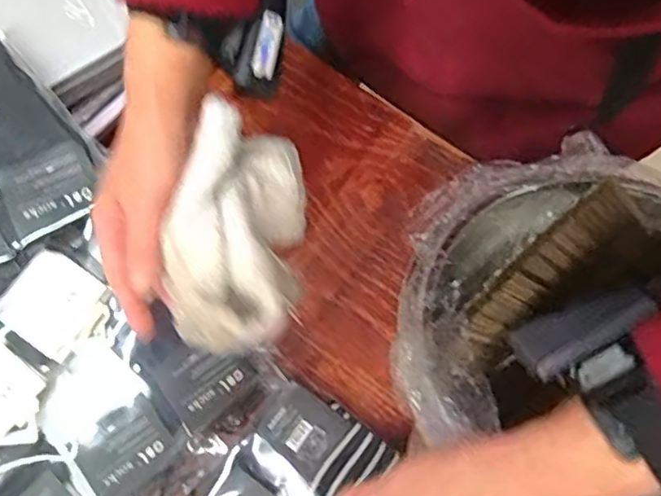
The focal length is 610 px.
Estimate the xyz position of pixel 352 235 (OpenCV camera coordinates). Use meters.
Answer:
(0.019, -0.012, 0.620)

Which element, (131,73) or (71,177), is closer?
(131,73)

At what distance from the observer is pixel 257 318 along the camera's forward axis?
326 millimetres

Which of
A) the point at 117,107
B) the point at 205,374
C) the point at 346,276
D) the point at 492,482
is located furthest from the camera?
the point at 346,276

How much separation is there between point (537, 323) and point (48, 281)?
13.05 inches

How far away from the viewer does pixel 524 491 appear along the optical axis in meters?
0.327

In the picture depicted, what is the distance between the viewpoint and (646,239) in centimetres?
50.4

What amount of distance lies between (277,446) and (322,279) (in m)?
0.164

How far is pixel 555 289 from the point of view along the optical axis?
1.722 feet

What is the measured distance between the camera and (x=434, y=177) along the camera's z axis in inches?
25.61

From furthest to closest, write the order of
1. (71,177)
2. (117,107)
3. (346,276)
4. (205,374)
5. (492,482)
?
(346,276), (117,107), (205,374), (71,177), (492,482)

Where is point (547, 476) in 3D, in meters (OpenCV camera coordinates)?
(0.101, 0.110, 0.324)

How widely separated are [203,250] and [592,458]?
21.5cm

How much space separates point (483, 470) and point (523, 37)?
1.181 ft

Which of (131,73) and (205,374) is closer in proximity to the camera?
(131,73)

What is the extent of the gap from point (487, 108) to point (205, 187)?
0.391m

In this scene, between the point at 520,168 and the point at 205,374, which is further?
the point at 520,168

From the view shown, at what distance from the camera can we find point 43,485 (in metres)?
0.433

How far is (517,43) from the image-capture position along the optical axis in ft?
1.798

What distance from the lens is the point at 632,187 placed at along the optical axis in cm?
56.1

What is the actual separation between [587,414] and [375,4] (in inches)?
18.36

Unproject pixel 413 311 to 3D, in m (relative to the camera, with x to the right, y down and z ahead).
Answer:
(0.061, 0.049, 0.499)

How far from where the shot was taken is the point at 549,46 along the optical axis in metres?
0.530
